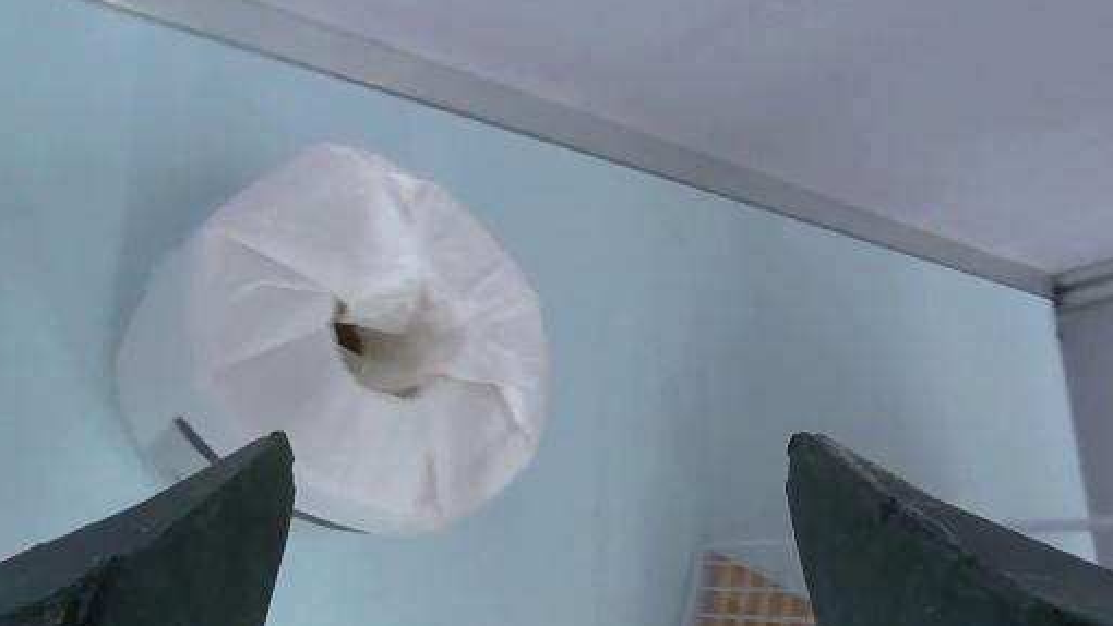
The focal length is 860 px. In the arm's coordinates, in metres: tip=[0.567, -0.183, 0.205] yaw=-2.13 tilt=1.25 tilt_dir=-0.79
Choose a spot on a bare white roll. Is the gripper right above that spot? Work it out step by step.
Bare white roll: pixel (411, 428)
Spot straight below the gripper: (347, 501)
Gap right in the picture ≈ 0.015 m
Gap up in the picture ≈ 0.020 m
Picture right, in the arm's axes = (cos(yaw), sin(yaw)) = (cos(-2.13), sin(-2.13)) = (-0.531, -0.848)
Picture up, in the arm's axes = (-sin(yaw), cos(yaw)) = (0.848, -0.531)
Move = gap right · picture right + gap up · picture up = 0.015 · (-0.531, -0.848) + 0.020 · (0.848, -0.531) = (0.009, -0.023) m
Target = tip + move = (0.567, -0.183) + (0.009, -0.023) = (0.576, -0.206) m
Distance to move = √(0.009² + (-0.023)²) = 0.025 m
Lined up (within 0.02 m)? 0.025 ≥ 0.02, so no
